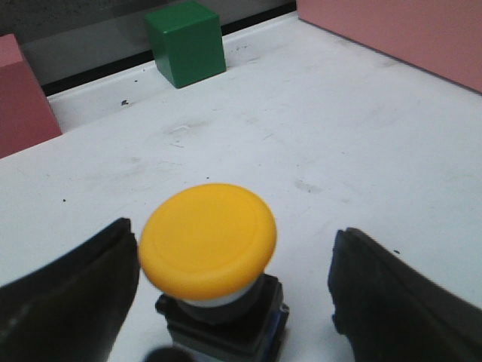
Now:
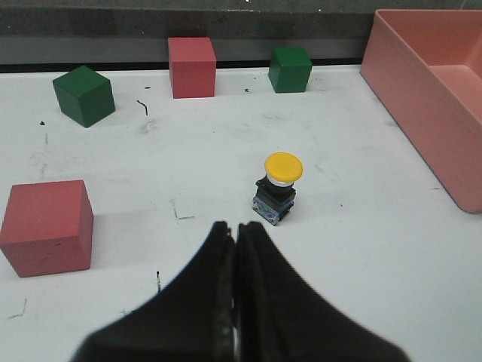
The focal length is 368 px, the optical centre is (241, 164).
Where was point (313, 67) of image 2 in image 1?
[226, 36]
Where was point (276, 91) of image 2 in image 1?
[177, 86]
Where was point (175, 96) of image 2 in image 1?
out of view
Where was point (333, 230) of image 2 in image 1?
hidden
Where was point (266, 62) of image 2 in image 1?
[148, 53]
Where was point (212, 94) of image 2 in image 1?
[60, 132]
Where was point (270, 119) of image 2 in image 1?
[180, 132]
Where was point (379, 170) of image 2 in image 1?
[422, 143]
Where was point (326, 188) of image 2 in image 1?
[342, 223]
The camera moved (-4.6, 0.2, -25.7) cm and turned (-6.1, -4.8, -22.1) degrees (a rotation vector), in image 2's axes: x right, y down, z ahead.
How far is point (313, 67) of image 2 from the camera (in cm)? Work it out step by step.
Same point in image 1: (226, 36)
Lens distortion: small
With the camera's turn undone = (226, 36) rotated by (6.1, 4.8, 22.1) degrees = (316, 0)
Shift in y = 0 - 67 = -67 px
Pixels from centre = 0 - 164 = -164 px
Depth = (focal length × move down - pixels from centre × move ahead) / shift = (368 × 0.2 - (-164) × (-25.7)) / (-67) = (73.6 - 4214.8) / (-67) = -4141.2 / (-67) = 61.8 cm
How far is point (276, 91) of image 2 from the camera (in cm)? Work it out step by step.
Same point in image 1: (177, 86)
Lens distortion: small
With the camera's turn undone = (177, 86) rotated by (6.1, 4.8, 22.1) degrees = (248, 33)
Shift in y = 33 - 91 = -58 px
Pixels from centre = 33 - 164 = -131 px
Depth = (focal length × move down - pixels from centre × move ahead) / shift = (368 × 0.2 - (-131) × (-25.7)) / (-58) = (73.6 - 3366.7) / (-58) = -3293.1 / (-58) = 56.8 cm
